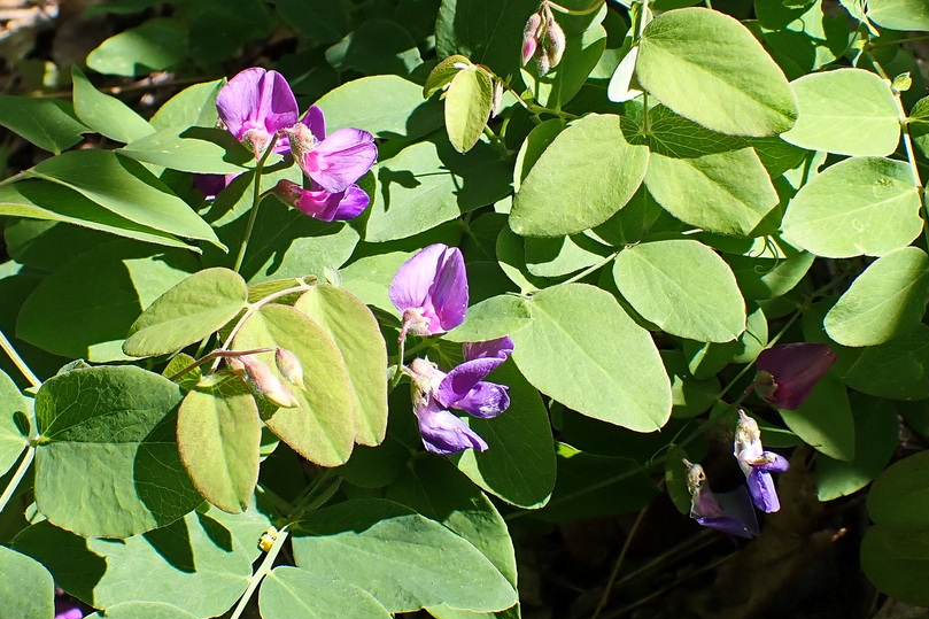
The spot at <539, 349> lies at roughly 23.3 centimetres from the camera.
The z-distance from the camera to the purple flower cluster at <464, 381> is 22.6 centimetres.
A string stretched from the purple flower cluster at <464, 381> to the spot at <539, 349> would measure 1.7 centimetres.
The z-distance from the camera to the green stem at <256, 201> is 23.9 centimetres.
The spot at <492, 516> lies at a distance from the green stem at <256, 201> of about 7.9 centimetres.
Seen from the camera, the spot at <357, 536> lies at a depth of 24.4 centimetres.
